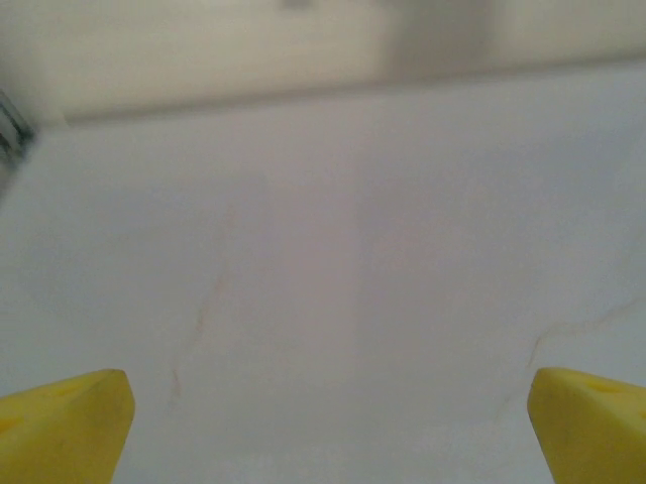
[request] Who's farther from the camera here, the spot at (0, 184) or the spot at (310, 468)?
[reply] The spot at (0, 184)
[request] Who's farther from the camera here, the spot at (268, 341) or the spot at (482, 470)?
[reply] The spot at (268, 341)
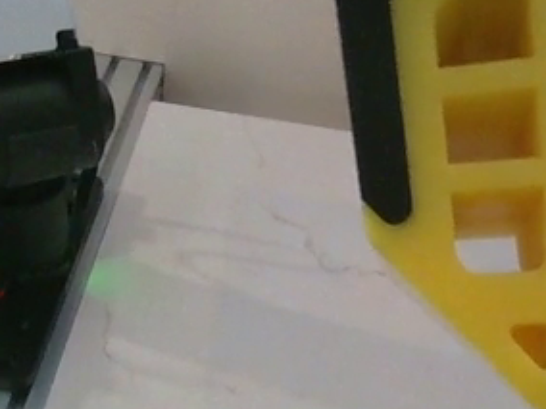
[request] Who's farther from the camera here, the spot at (518, 348) or the spot at (322, 323)?
[reply] The spot at (322, 323)
[request] Who's farther from the camera here, the spot at (527, 70) or the spot at (14, 85)?
[reply] The spot at (14, 85)
